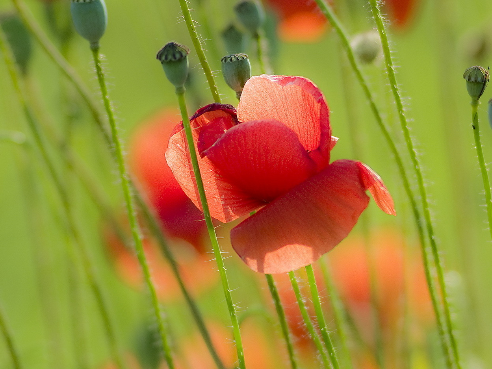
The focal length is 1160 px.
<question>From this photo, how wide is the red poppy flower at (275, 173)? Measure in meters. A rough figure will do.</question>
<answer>0.05</answer>
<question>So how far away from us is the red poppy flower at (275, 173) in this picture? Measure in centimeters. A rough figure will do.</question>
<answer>33</answer>
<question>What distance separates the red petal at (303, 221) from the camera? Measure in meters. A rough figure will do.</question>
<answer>0.32</answer>
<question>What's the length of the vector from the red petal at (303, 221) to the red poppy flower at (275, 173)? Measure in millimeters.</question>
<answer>17</answer>
